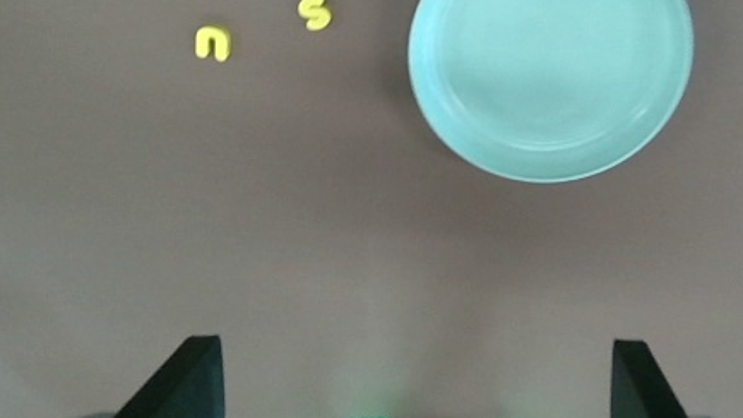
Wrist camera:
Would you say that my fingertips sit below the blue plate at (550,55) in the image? yes
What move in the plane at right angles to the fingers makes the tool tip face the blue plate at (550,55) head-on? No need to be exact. 75 millimetres to the right, 64 millimetres up
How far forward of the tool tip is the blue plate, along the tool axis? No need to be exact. 335 millimetres
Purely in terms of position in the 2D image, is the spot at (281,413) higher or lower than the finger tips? lower
